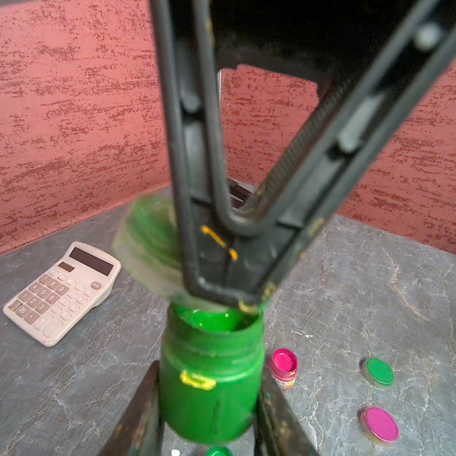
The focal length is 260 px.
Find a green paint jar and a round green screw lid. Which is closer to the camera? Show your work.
Green paint jar: at (213, 350), depth ~ 6.3 cm
Round green screw lid: at (380, 371), depth ~ 31.7 cm
Comparison: 6.3 < 31.7
Closer to the camera: green paint jar
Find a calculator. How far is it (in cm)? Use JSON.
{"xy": [46, 309], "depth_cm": 37.4}
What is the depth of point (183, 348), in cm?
6.6
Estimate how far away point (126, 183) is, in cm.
70.1
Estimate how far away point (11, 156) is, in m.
0.49
